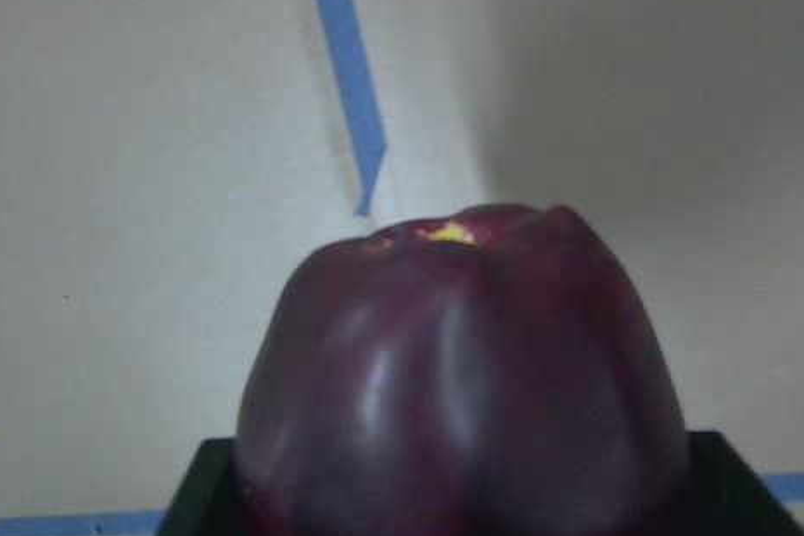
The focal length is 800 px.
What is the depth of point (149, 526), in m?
0.287
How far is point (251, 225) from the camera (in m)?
0.239
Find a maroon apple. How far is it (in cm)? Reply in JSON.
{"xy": [460, 417], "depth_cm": 11.6}
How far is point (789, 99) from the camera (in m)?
0.194
